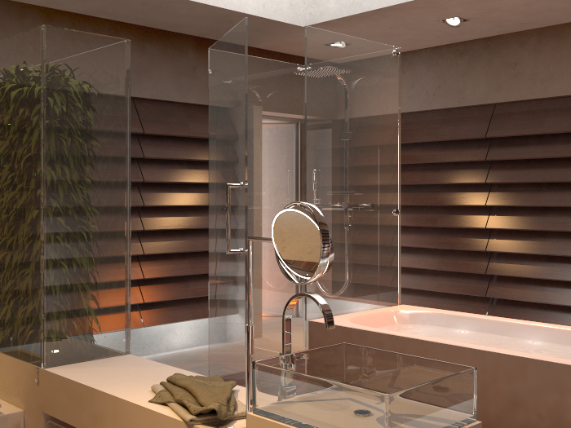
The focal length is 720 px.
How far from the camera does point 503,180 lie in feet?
19.4

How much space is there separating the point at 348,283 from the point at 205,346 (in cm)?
222

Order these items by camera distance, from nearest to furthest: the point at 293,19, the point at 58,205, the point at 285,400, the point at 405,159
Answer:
the point at 285,400 → the point at 58,205 → the point at 293,19 → the point at 405,159

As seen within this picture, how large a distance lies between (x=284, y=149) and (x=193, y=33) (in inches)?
49.2

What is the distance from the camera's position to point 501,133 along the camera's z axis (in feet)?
19.5

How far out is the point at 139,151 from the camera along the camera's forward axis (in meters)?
5.61

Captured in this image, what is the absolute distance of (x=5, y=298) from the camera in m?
2.74

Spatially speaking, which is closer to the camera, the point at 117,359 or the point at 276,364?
the point at 276,364

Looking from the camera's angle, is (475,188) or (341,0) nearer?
(341,0)

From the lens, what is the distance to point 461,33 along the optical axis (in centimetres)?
569

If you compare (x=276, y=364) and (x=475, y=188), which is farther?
(x=475, y=188)

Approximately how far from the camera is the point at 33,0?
4.68 meters

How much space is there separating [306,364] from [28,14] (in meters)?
4.07

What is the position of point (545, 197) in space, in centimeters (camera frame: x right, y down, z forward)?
(204, -13, 570)

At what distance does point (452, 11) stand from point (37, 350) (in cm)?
370

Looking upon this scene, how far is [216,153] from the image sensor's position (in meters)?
4.59

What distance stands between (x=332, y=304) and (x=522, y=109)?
2.68 meters

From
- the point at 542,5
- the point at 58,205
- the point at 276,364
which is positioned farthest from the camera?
the point at 542,5

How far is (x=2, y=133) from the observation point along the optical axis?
2740mm

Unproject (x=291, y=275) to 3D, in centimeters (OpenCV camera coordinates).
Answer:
(1, 14, 165)

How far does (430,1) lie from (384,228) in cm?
153

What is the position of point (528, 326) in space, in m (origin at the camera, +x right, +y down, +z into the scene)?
(1.36, 0.63, 4.09)

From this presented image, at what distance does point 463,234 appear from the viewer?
20.6 ft
